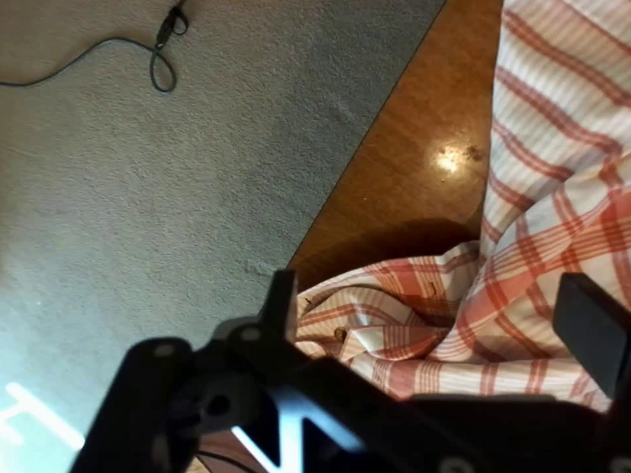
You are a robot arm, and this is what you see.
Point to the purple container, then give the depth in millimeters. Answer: Not in this picture
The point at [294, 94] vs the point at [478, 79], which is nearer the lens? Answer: The point at [478, 79]
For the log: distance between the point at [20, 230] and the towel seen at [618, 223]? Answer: Around 1954 millimetres
